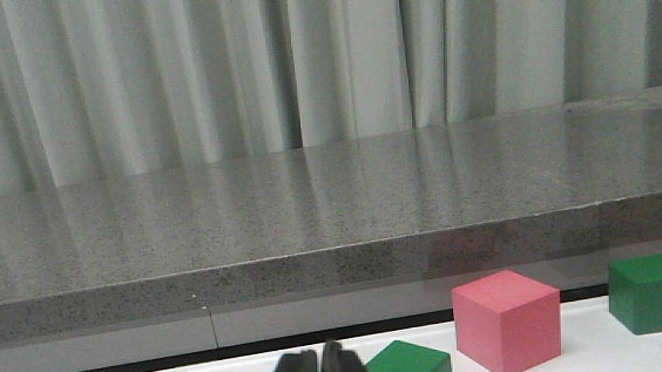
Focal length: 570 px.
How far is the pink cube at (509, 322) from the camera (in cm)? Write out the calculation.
True size ≈ 8.2 cm
Endpoints: (456, 328), (559, 318)
Apparent size = √((559 − 456)² + (328 − 318)²) = 103 px
Depth = focal length × true size / apparent size = 570 × 8.2 / 103 = 45.4 cm
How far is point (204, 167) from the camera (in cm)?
110.1
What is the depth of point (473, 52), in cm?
109.4
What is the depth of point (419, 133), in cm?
105.4
